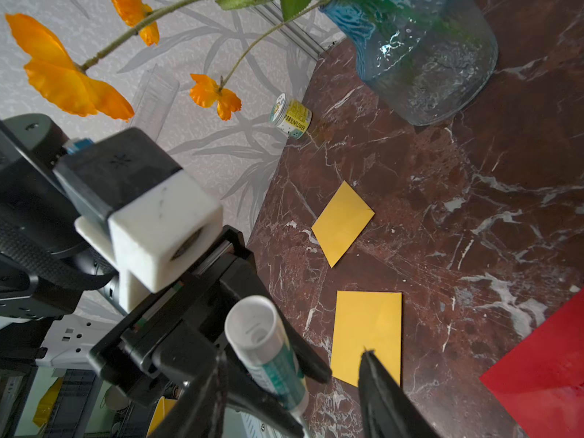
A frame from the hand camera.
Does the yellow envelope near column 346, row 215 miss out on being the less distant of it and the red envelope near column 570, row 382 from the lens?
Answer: yes
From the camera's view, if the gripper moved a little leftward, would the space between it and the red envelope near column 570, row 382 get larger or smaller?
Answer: larger
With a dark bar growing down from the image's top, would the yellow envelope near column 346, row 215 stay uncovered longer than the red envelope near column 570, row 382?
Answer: no
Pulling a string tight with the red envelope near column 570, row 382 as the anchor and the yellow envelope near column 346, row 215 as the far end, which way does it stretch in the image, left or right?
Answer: left
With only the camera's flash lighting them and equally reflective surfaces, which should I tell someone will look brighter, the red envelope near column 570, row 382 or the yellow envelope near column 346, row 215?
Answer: the red envelope
